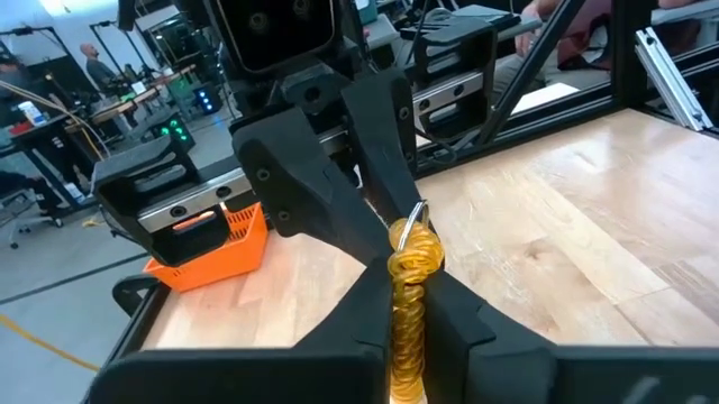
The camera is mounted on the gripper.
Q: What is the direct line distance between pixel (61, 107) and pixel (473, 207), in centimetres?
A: Somewhere around 445.6 centimetres.
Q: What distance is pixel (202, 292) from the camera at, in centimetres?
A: About 49.1 centimetres.
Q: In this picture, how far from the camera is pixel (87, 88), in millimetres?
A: 3924 millimetres, roughly.
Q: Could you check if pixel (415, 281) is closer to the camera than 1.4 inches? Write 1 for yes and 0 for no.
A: 0
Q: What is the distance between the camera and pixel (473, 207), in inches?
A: Estimated at 18.0 inches.
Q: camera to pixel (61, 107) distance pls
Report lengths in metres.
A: Estimated at 3.522 metres.
